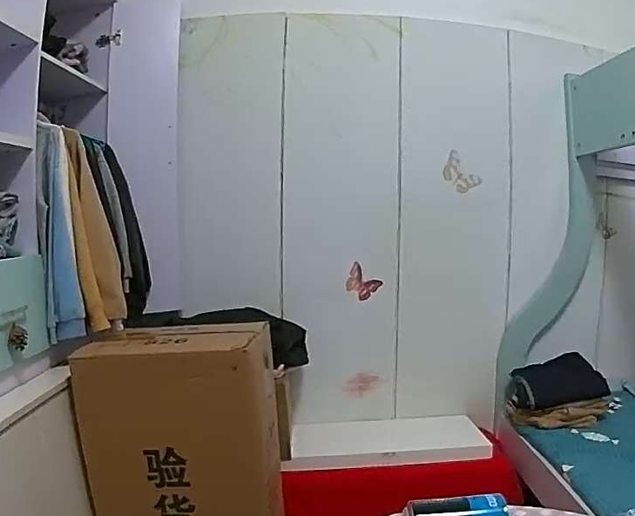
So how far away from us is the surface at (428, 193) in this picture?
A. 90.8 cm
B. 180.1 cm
B
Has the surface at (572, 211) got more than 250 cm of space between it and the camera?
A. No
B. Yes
A
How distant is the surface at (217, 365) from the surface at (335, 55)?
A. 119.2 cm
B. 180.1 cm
A
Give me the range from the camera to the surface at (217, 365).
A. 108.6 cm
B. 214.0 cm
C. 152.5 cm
A
